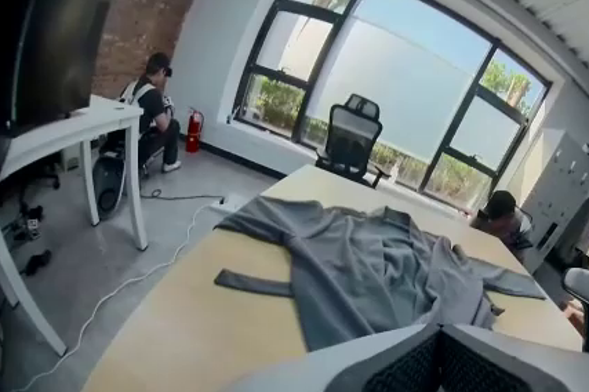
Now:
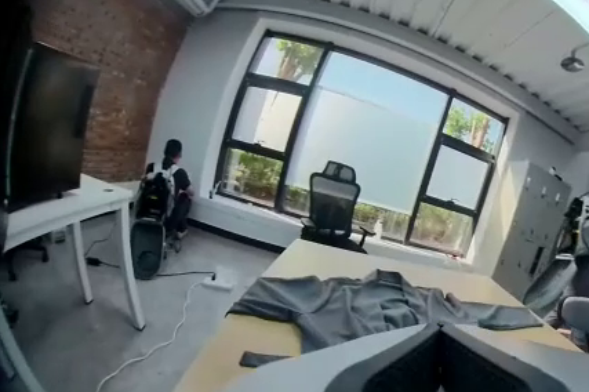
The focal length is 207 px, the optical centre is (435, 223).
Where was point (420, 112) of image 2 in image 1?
[458, 57]
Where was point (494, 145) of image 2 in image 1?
[530, 109]
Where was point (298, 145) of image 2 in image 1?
[323, 76]
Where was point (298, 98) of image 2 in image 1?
[329, 26]
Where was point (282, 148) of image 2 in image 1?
[306, 77]
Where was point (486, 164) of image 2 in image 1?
[518, 126]
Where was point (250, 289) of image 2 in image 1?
[245, 206]
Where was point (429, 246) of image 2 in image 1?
[442, 199]
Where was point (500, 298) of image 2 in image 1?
[507, 262]
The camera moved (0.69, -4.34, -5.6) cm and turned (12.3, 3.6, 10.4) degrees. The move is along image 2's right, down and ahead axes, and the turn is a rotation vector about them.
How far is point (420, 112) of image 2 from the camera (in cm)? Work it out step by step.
Match in image 1: (458, 57)
Lens distortion: too large to triangulate
Estimated depth ≈ 247.8 cm
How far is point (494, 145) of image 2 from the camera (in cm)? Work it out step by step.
Match in image 1: (530, 109)
Lens distortion: too large to triangulate
Estimated depth ≈ 286.2 cm
